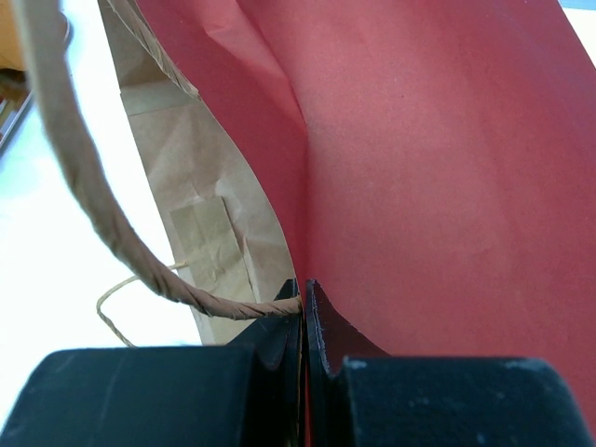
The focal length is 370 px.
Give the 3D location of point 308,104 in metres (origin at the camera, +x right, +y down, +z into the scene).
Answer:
(0.002, -0.087, 0.255)

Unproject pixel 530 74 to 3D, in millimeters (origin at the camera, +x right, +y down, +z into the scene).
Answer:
(159, -110, 256)

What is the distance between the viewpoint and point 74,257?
0.366 meters

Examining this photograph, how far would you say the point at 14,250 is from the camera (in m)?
0.378

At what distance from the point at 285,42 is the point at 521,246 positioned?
21.4 centimetres

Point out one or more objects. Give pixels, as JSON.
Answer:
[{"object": "string handle", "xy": [65, 168]}]

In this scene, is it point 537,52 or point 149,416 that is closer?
point 149,416

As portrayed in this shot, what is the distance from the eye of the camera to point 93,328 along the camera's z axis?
343mm

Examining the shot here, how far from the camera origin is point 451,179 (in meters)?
0.248

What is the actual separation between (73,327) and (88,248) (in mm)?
77

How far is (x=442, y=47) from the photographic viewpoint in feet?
0.843

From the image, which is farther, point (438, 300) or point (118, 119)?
point (118, 119)

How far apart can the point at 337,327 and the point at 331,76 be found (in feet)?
0.688

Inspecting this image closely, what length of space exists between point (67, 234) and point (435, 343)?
0.364m

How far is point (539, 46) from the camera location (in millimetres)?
258

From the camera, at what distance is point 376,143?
0.824 ft

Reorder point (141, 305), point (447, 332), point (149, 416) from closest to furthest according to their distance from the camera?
1. point (149, 416)
2. point (447, 332)
3. point (141, 305)

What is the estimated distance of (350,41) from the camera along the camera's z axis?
0.852 feet
